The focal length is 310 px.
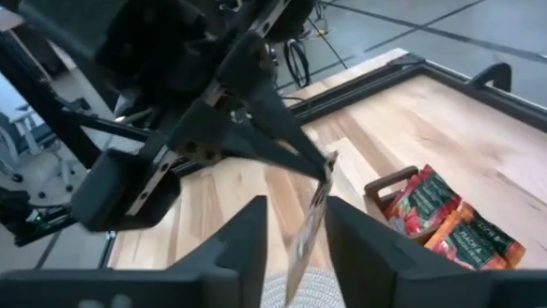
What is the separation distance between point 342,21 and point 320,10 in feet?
2.561

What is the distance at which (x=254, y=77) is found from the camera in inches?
6.11

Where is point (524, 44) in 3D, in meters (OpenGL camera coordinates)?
(1.780, 0.777, -2.179)

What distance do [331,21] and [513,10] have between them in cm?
205.3

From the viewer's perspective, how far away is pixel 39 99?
0.538m

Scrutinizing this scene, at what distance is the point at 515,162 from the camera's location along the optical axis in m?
0.411

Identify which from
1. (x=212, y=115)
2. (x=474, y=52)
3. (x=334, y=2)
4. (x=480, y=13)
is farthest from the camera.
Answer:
(x=334, y=2)

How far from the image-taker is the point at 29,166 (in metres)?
2.996

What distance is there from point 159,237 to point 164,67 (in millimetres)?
464

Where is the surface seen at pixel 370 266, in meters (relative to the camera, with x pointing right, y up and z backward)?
(0.022, -0.026, -0.070)

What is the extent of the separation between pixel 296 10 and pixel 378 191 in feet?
0.865

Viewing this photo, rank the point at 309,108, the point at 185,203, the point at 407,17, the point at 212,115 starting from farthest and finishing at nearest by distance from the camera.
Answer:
the point at 407,17 → the point at 309,108 → the point at 185,203 → the point at 212,115

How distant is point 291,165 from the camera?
15.3 centimetres

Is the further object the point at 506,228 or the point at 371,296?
the point at 506,228

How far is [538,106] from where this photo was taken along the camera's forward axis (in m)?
0.454

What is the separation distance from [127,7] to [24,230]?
794 mm

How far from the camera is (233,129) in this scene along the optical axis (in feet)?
0.508

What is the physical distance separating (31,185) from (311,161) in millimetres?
3575

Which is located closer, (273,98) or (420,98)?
(273,98)

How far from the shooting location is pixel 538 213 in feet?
1.140

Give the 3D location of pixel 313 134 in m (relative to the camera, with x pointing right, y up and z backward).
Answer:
(0.083, 0.040, -0.635)

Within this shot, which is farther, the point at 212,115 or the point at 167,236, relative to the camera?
the point at 167,236

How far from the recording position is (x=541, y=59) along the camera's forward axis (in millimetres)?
1992
